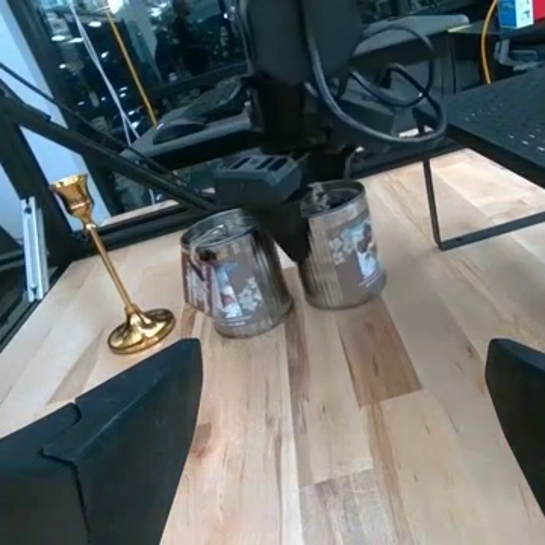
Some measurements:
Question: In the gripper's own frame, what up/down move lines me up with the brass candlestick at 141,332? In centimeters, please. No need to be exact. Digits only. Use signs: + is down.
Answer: 16

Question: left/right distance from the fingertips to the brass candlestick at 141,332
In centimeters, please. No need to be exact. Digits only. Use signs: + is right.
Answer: -17

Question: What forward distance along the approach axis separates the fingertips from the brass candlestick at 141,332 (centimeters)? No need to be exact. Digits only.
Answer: 32

